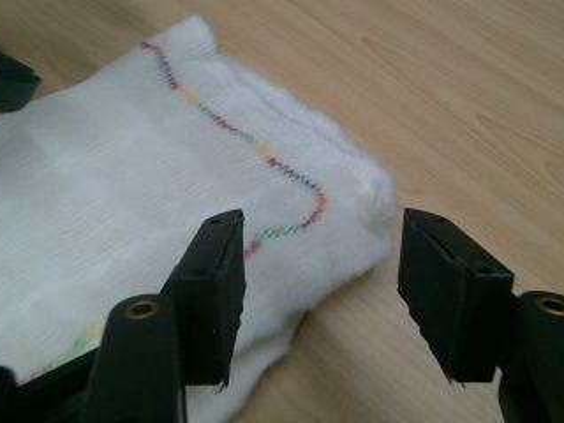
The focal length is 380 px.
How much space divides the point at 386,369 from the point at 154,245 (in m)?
0.089

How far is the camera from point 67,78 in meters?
0.186

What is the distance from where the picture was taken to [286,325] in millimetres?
122

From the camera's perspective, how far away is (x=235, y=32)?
21.1 centimetres

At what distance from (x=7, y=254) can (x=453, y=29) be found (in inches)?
9.87

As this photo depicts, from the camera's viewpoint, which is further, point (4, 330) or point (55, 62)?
point (55, 62)

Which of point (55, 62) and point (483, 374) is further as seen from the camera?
point (55, 62)

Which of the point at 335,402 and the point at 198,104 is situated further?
the point at 198,104

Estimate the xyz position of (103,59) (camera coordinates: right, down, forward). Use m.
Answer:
(-0.090, -0.077, 0.194)

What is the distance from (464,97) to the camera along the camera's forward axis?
0.649 feet

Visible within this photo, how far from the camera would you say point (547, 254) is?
0.513 feet

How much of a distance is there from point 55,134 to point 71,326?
82 millimetres

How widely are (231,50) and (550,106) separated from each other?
17.2 cm

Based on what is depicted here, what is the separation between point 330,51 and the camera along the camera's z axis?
0.209 m

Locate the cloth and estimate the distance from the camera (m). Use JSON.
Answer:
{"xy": [94, 192], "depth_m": 0.145}

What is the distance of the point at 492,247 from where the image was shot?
156 millimetres

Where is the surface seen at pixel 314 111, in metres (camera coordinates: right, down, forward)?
(0.015, -0.047, 0.180)

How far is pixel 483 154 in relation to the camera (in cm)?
18.0
